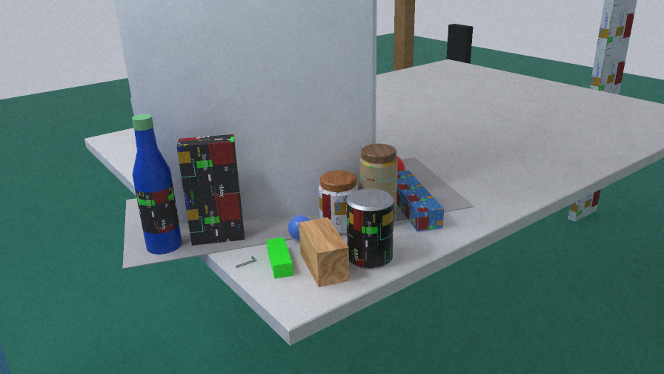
[request] The can located at (370, 228) — depth in m?
[reply] 0.856 m.
[request] Compare the depth of the spot at pixel (638, 354) and the bottle located at (154, 191); which is closer to the camera?
[reply] The bottle located at (154, 191).
[request] Distance between the can located at (370, 228) and the spot at pixel (173, 104) please
Use m.
[reply] 0.395 m.
[request] Can you tell how far the spot at pixel (331, 271) is from the camera in m?
[reply] 0.845 m.
[request] Tell me if the block located at (324, 251) is farther away than the spot at pixel (482, 281).
[reply] Nope.
[request] Quick one: depth of the spot at pixel (402, 191) in m?
[reply] 1.050 m.
[request] Give the depth of the spot at pixel (173, 104) relative to the camera. Use m.
[reply] 0.949 m.
[request] Roughly how far is the spot at pixel (242, 166) from the block located at (324, 251) in the actual scene in m?
[reply] 0.266 m.
